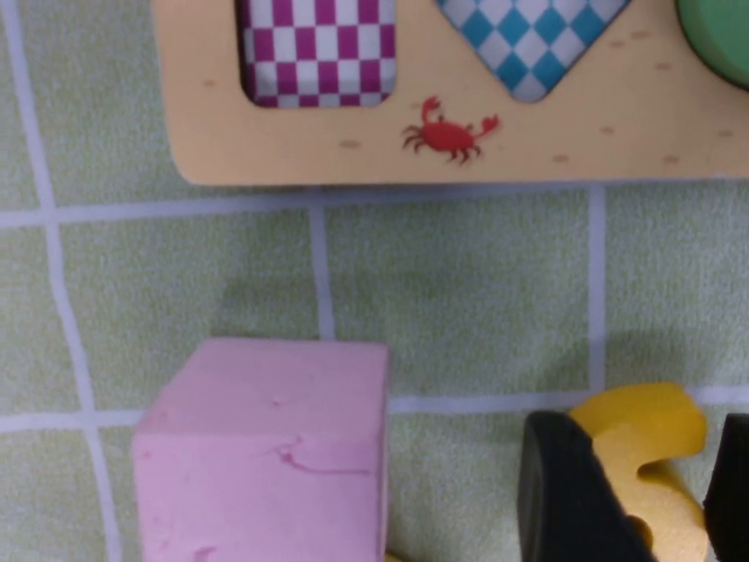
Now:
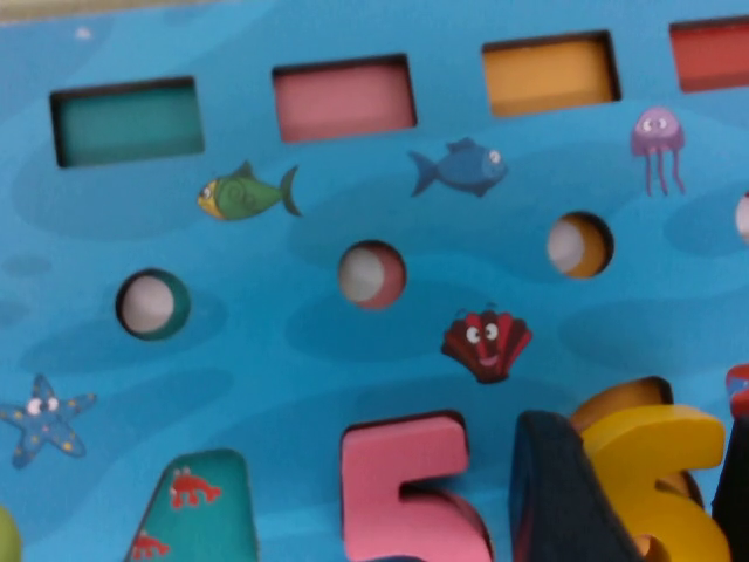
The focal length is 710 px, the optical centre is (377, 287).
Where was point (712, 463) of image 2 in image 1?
moved
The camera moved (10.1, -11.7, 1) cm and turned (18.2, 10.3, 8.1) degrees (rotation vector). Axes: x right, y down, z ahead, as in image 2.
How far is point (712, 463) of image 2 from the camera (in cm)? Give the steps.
In image 1: it moved, so can't triangulate
Estimated depth ≈ 10.7 cm
